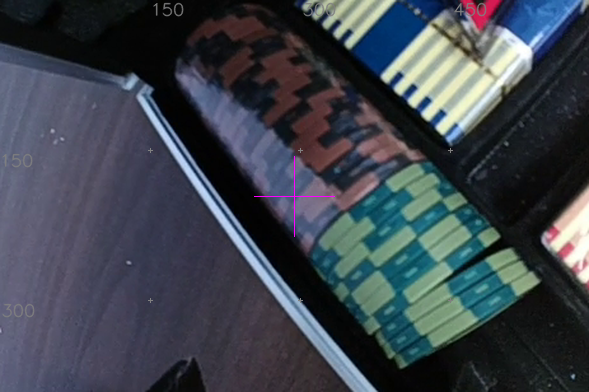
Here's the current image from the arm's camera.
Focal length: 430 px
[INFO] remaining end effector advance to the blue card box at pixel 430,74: 4.3 centimeters
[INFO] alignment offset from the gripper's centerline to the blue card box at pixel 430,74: 2.6 centimeters to the right, then 6.4 centimeters up
